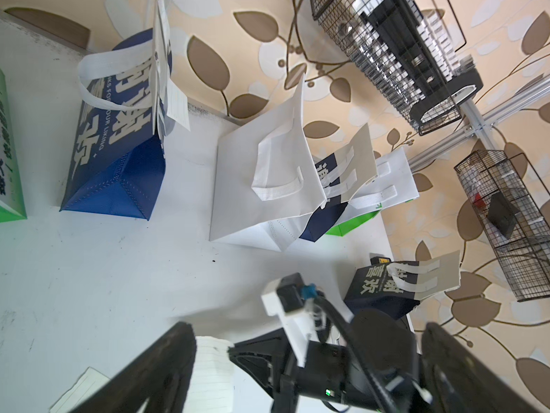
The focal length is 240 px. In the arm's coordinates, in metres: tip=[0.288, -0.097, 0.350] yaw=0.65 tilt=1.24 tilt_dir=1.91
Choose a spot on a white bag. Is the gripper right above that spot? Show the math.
White bag: pixel (270, 195)
Spot straight below the gripper: (129, 375)
Offset right in the picture ≈ 0.087 m
Offset up in the picture ≈ 0.228 m
Picture right, in the arm's axes = (cos(yaw), sin(yaw)) = (cos(0.65), sin(0.65)) = (0.796, 0.605)
Picture up, in the arm's axes = (-sin(yaw), cos(yaw)) = (-0.605, 0.796)
Move = offset right · picture right + offset up · picture up = 0.087 · (0.796, 0.605) + 0.228 · (-0.605, 0.796) = (-0.069, 0.234) m
Target = tip + move = (0.288, -0.097) + (-0.069, 0.234) = (0.219, 0.137) m
Length of the move = √((-0.069)² + 0.234²) = 0.244 m
Lined up (within 0.02 m)? 0.244 ≥ 0.02, so no
